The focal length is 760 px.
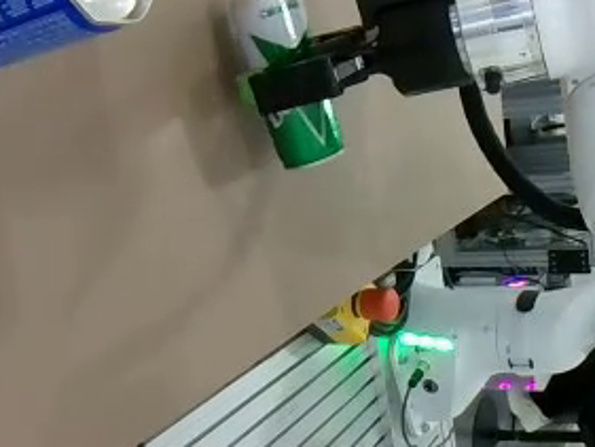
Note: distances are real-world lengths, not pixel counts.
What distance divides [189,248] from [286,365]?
14.52 inches

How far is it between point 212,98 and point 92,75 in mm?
111

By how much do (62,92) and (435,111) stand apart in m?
0.539

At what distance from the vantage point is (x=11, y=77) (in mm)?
392

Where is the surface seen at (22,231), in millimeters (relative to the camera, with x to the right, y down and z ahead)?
(-149, 1, 398)

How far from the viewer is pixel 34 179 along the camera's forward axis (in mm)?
407

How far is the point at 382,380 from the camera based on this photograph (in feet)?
3.409

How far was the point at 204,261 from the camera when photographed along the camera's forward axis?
0.528 metres

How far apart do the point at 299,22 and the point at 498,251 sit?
8.675ft

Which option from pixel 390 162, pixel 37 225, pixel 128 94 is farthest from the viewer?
pixel 390 162

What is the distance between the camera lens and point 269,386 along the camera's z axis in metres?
0.823

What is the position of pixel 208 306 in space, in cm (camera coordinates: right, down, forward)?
(-6.2, 5.6, 52.8)

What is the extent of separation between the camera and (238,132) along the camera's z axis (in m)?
0.559

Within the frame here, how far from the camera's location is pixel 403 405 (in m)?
1.052

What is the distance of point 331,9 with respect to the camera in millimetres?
674

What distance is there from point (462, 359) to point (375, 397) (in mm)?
134

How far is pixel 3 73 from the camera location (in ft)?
1.275

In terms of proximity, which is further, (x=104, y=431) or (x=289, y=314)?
(x=289, y=314)

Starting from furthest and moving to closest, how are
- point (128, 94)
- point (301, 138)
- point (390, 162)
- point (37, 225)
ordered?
point (390, 162) → point (301, 138) → point (128, 94) → point (37, 225)

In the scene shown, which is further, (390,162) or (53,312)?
(390,162)

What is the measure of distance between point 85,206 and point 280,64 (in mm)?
162

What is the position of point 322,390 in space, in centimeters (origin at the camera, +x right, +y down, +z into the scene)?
(3.0, 20.3, 91.4)

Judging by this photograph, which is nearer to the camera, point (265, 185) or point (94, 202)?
point (94, 202)
